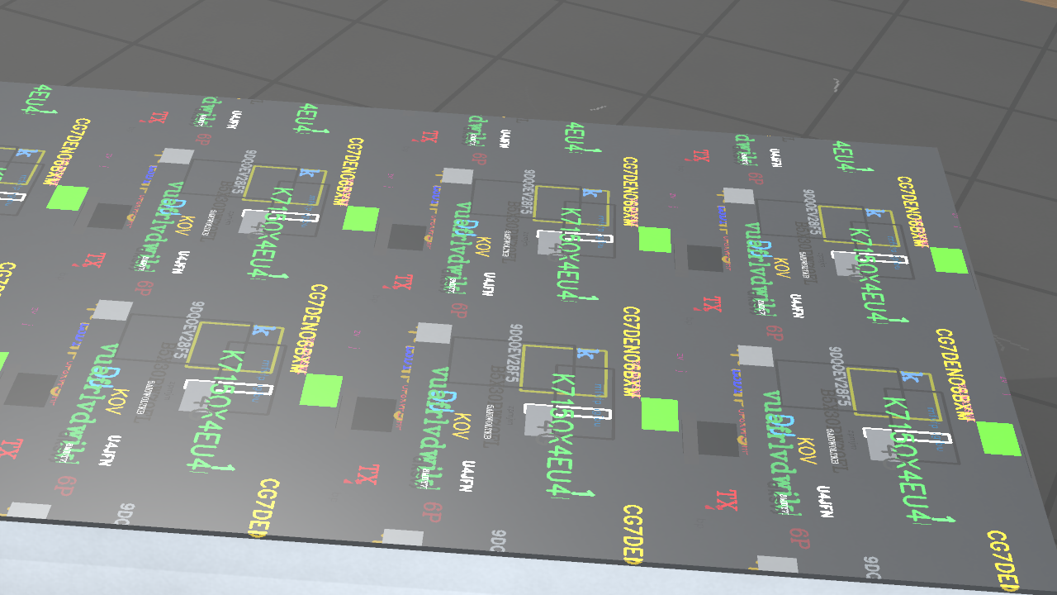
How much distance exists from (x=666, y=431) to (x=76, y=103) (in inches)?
6.34

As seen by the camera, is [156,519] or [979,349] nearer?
[156,519]

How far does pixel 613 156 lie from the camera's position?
0.395m

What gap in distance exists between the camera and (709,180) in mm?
389

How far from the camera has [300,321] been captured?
1.105 feet

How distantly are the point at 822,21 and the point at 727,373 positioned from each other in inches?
8.07

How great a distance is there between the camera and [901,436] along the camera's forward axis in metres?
0.318

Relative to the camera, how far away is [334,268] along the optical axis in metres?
0.352

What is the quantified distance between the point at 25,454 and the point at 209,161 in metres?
0.100

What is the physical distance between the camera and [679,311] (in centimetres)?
34.7

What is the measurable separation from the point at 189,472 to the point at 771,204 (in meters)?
0.141

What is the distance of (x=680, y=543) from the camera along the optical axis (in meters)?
0.291

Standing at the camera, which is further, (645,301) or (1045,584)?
(645,301)

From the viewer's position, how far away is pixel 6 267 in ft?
1.135

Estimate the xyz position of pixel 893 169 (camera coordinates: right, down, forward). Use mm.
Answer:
(77, -27, 398)

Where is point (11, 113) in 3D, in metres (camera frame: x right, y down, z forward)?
(-0.109, -0.039, 0.396)

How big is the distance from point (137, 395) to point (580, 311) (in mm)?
82

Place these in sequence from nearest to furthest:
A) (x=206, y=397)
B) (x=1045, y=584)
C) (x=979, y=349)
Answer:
(x=1045, y=584) → (x=206, y=397) → (x=979, y=349)

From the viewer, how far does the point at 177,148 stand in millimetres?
388

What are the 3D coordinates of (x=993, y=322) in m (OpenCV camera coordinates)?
(0.096, 0.005, 0.388)

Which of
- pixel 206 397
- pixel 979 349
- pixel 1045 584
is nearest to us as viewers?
pixel 1045 584
